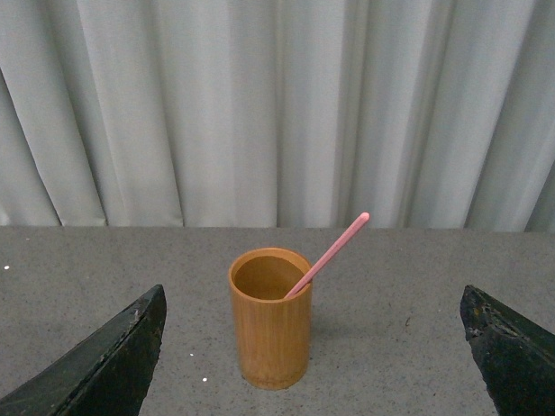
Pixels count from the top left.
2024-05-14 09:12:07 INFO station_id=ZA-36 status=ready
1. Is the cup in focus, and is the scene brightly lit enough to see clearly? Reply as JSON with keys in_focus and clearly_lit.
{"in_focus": true, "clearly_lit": true}
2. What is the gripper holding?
The gripper isn't holding anything.
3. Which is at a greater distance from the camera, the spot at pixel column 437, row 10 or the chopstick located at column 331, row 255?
the spot at pixel column 437, row 10
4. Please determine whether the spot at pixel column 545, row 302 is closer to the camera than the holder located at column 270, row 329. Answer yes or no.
no
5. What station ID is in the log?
ZA-36
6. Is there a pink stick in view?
Yes, there is a pink stick in view.
